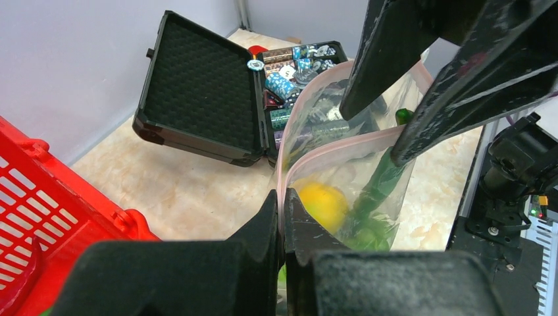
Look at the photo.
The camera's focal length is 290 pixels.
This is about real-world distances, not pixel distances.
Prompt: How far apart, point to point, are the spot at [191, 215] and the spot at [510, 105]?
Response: 0.475 metres.

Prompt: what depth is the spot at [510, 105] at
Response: 0.139 metres.

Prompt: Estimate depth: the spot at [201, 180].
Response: 0.546 metres.

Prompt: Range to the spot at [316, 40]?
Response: 0.841 metres.

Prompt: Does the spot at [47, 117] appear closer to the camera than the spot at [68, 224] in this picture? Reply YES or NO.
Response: NO.

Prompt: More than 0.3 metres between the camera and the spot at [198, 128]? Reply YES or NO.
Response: YES.

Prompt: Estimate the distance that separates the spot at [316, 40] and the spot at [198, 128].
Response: 0.527 metres.

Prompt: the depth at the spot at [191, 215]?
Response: 0.503 metres.

